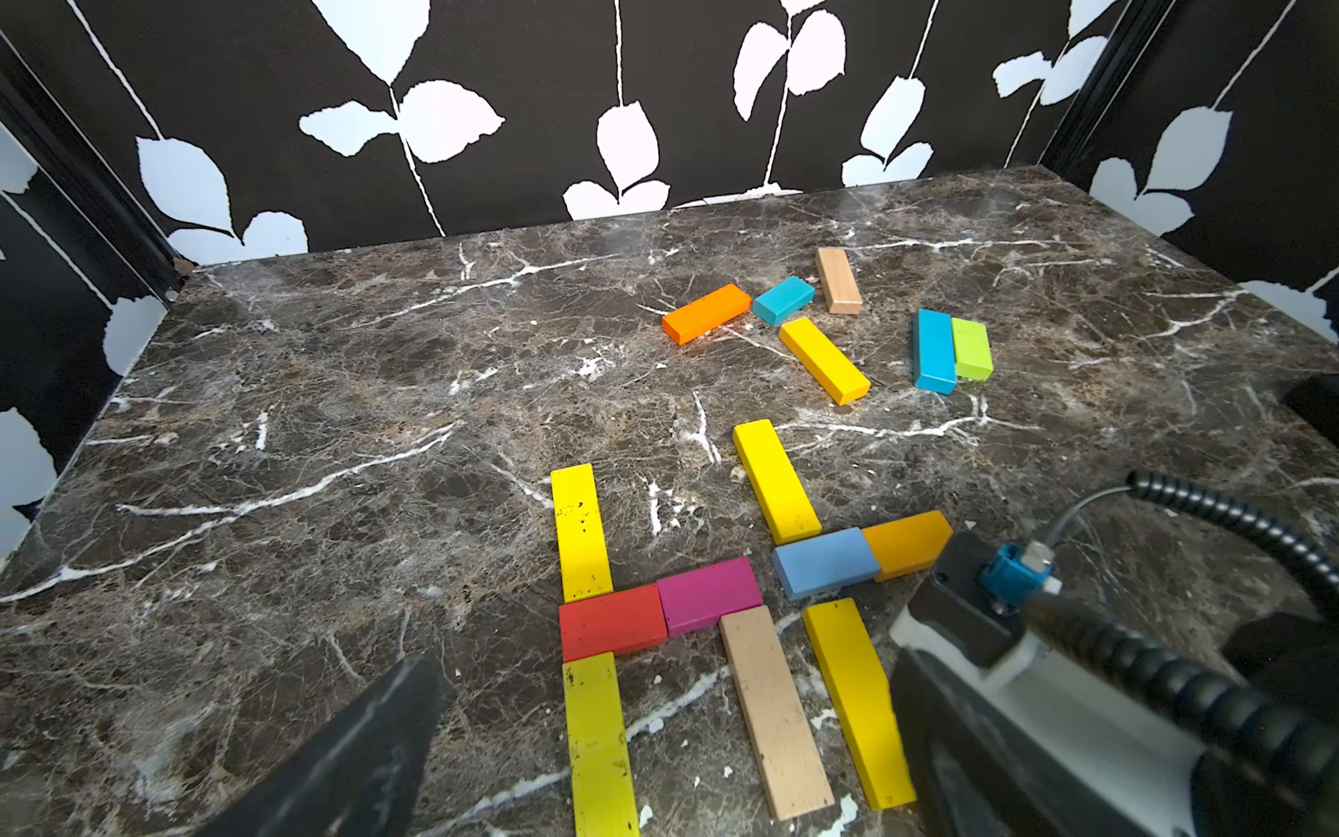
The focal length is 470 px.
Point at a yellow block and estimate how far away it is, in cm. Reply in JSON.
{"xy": [597, 742], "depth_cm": 23.6}
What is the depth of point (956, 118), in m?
0.65
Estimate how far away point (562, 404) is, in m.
0.39
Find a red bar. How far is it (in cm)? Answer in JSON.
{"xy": [616, 623], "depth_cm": 27.1}
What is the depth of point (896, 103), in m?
0.62
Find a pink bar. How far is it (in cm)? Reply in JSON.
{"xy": [713, 591], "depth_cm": 28.4}
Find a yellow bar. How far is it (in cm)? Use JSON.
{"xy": [788, 510], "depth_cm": 31.9}
